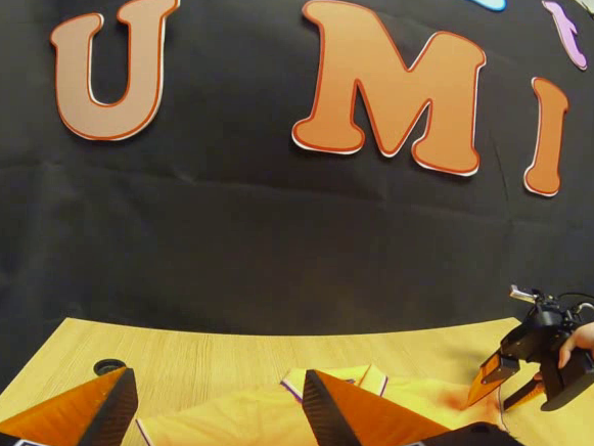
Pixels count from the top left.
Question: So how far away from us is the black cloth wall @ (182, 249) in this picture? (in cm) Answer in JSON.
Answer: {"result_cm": 54.2}

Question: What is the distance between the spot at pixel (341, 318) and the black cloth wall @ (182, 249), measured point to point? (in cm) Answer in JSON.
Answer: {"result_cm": 34.6}

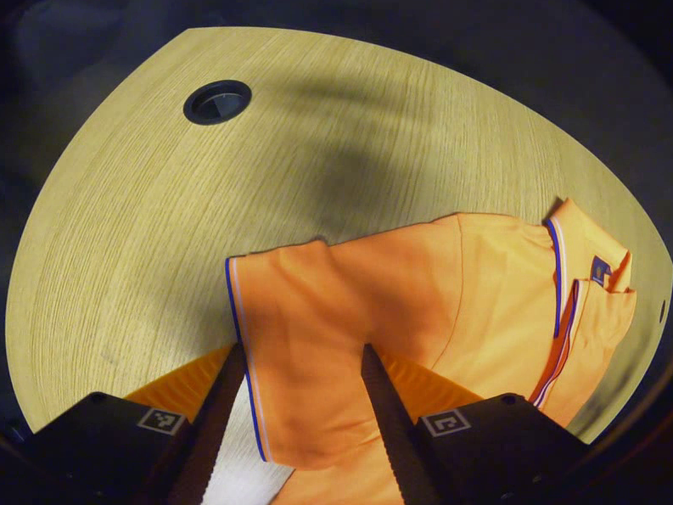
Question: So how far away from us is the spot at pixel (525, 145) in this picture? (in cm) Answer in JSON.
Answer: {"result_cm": 18.1}

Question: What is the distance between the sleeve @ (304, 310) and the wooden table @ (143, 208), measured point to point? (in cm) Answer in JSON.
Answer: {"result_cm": 12.9}

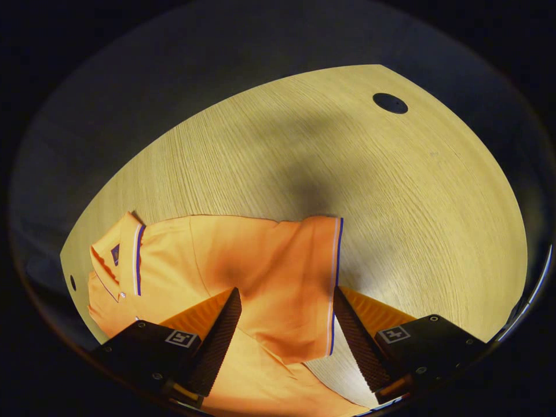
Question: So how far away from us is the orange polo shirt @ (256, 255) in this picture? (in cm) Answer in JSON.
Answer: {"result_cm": 15.7}

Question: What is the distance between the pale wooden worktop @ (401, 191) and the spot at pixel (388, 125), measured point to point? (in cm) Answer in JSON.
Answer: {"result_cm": 10.1}

